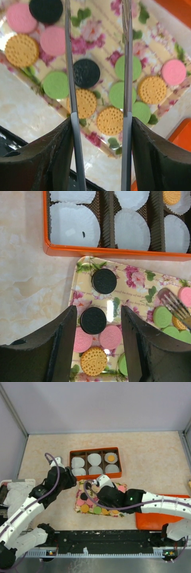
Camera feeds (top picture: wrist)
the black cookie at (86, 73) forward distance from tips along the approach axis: 12 cm.
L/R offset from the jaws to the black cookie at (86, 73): Left 3 cm.
